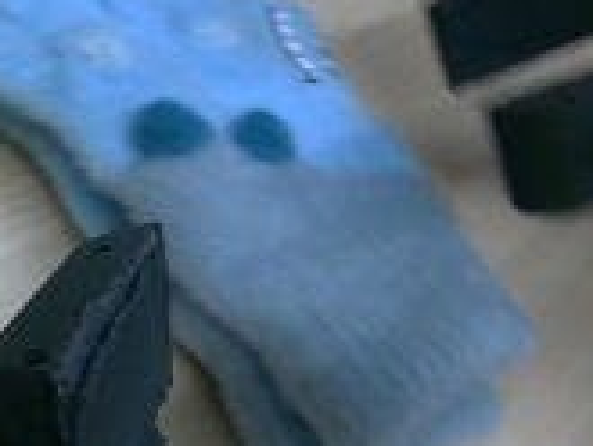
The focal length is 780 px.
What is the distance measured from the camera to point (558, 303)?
0.677 ft

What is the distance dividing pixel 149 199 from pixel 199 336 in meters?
0.024

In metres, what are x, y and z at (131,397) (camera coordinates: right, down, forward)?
(-0.018, 0.019, 0.085)

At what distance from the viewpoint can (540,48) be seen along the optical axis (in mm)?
175

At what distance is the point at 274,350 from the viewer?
0.129 metres

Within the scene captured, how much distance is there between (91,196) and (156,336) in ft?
0.173

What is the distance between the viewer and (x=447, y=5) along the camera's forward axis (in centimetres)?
16.7

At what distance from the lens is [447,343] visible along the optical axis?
0.465 ft

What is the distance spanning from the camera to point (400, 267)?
0.483ft

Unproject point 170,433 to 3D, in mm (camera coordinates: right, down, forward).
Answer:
(-22, 37, 138)

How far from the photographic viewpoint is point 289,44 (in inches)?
6.96

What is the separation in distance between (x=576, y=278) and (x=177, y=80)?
128mm

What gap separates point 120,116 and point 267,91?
1.40 inches

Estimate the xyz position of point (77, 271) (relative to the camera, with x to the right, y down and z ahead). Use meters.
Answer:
(-0.023, 0.005, 0.085)

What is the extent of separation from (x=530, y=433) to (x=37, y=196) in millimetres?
120

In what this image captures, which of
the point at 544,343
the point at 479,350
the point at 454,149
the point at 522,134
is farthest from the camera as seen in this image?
the point at 454,149

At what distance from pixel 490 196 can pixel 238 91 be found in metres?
0.089

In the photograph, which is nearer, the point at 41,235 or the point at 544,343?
the point at 41,235

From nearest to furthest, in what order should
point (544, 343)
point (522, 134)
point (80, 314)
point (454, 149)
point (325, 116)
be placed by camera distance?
1. point (80, 314)
2. point (522, 134)
3. point (325, 116)
4. point (544, 343)
5. point (454, 149)

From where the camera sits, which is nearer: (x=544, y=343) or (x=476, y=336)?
(x=476, y=336)

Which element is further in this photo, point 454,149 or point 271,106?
point 454,149

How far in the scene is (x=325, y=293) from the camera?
0.136 m

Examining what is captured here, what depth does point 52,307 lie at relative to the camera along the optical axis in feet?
0.252
